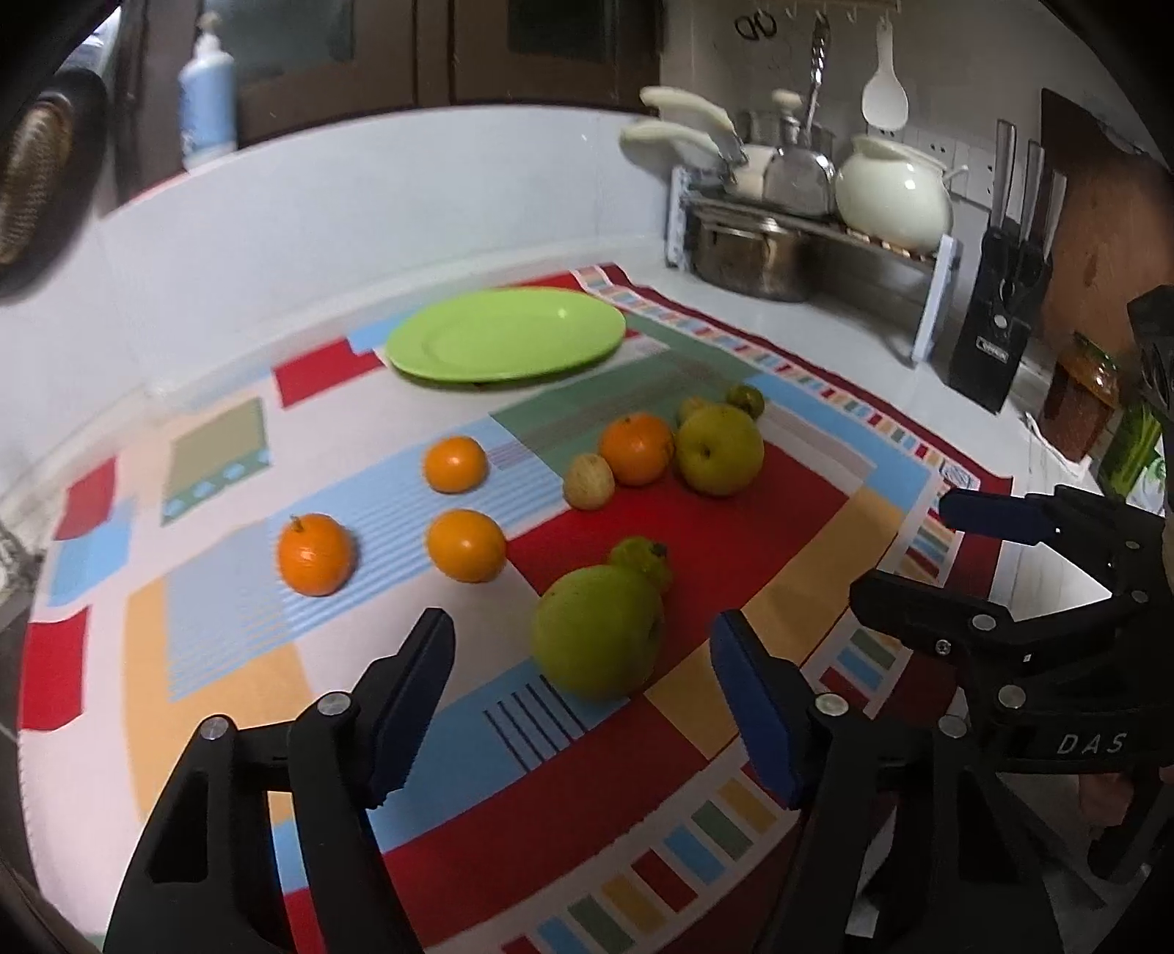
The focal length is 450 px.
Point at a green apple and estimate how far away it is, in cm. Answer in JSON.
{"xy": [599, 632], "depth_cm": 13.8}
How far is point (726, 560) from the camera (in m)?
0.214
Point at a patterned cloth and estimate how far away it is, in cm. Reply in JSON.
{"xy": [793, 558], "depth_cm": 21.3}
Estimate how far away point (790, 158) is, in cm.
39.7
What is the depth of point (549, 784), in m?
0.137
